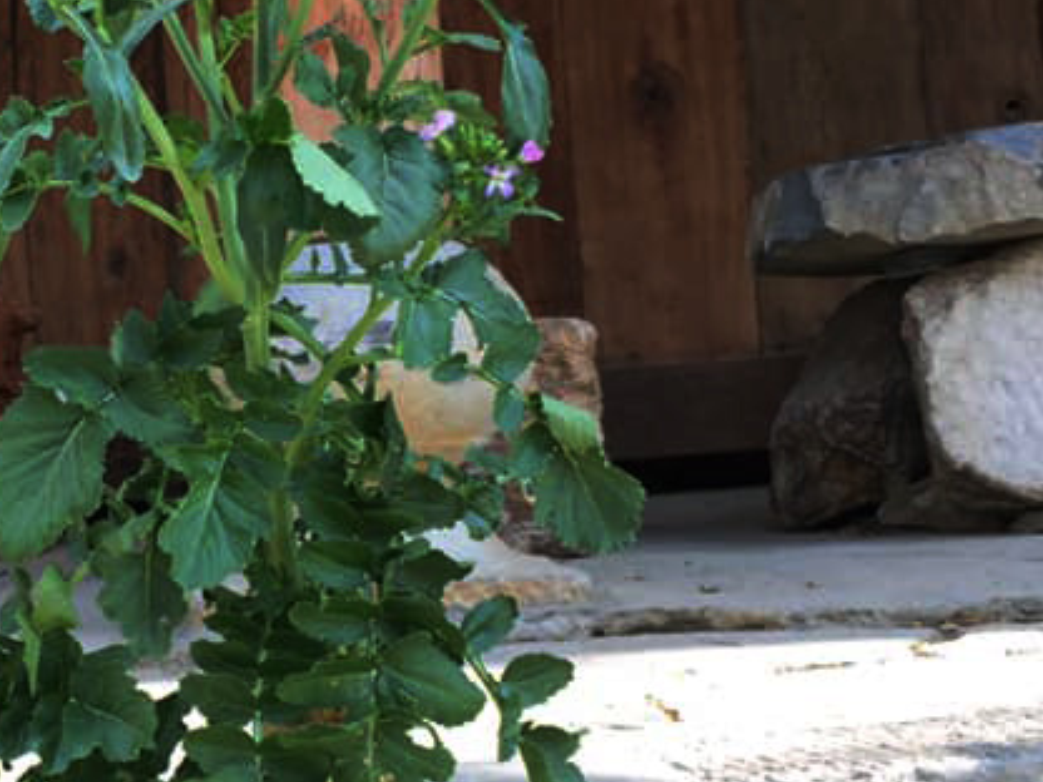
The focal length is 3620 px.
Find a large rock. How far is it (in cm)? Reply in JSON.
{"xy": [848, 417], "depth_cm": 296.1}
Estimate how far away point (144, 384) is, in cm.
132.1
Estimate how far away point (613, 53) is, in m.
3.728
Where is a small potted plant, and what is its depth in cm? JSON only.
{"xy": [176, 462], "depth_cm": 130.2}
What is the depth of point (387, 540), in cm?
135.9
